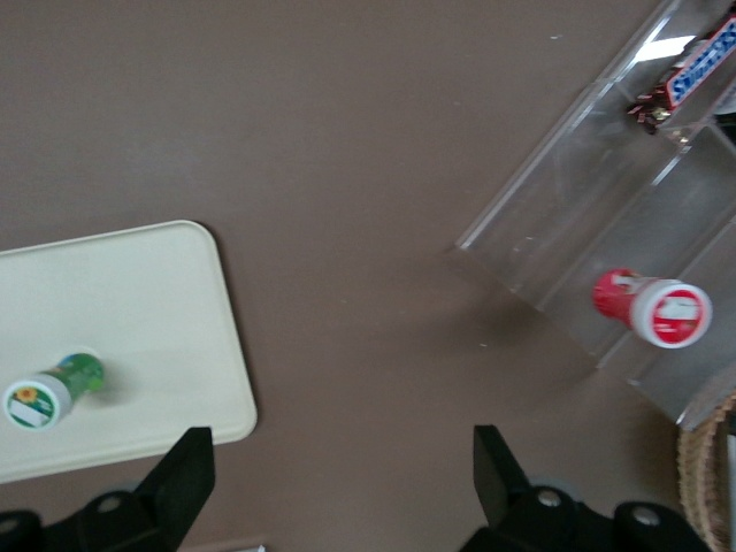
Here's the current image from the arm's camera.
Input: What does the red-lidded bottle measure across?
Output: Roughly 2.0 in.
